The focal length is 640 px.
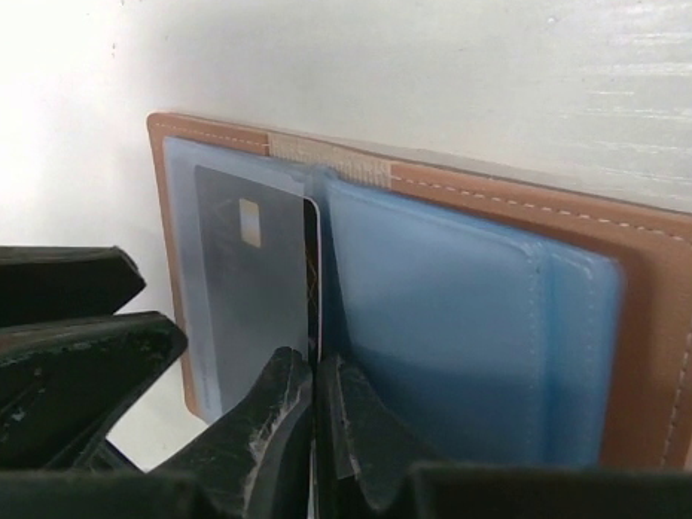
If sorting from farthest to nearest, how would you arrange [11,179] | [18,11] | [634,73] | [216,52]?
[11,179] > [18,11] > [216,52] > [634,73]

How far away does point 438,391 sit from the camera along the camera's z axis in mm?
133

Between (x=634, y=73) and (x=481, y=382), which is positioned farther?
(x=481, y=382)

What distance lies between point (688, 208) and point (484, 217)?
3.5cm

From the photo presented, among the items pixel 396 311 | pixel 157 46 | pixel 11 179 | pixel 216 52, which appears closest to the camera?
pixel 396 311

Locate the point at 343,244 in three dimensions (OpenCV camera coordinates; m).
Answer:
(-0.001, -0.003, 0.143)

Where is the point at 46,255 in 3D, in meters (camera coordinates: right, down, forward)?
(-0.087, -0.001, 0.183)

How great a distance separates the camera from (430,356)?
132mm

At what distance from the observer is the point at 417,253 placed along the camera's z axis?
0.13m

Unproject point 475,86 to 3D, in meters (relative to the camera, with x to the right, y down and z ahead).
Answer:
(0.021, -0.029, 0.108)

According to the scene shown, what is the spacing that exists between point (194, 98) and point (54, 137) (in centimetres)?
12.6

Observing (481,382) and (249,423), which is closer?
(249,423)

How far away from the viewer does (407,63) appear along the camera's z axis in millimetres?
118

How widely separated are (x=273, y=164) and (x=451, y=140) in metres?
0.05

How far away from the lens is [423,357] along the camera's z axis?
0.13m

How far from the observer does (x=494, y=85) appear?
106 millimetres

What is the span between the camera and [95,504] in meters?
0.03

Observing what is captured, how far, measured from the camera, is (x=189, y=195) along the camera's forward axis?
7.51 inches

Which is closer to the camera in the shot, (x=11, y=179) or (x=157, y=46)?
(x=157, y=46)

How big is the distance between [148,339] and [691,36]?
138 mm

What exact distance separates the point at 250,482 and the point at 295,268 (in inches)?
3.58

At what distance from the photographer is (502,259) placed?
0.368ft
